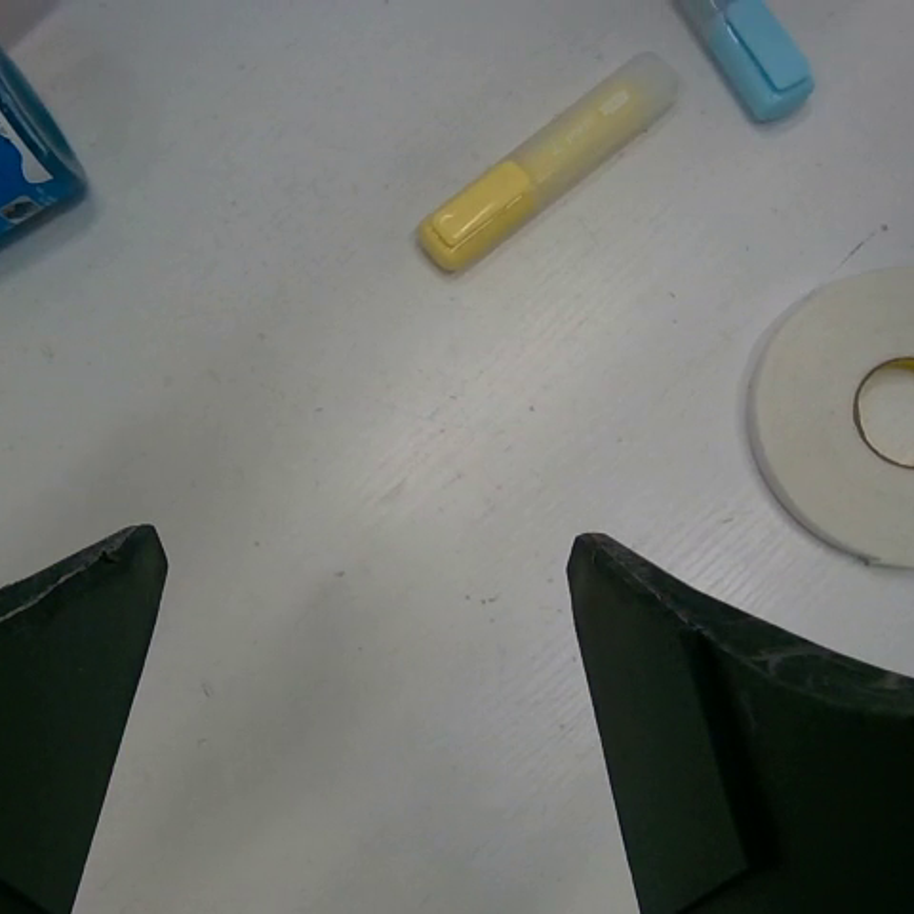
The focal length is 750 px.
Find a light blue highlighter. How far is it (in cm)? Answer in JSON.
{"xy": [747, 46], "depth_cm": 28.4}
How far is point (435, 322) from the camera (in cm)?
29.4
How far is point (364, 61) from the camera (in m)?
0.313
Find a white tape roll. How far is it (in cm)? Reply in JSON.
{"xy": [899, 438], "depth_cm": 27.2}
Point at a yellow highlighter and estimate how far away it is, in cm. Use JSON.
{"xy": [555, 160], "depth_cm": 28.6}
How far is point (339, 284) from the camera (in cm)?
30.0
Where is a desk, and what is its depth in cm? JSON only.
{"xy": [330, 381], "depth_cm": 29.5}
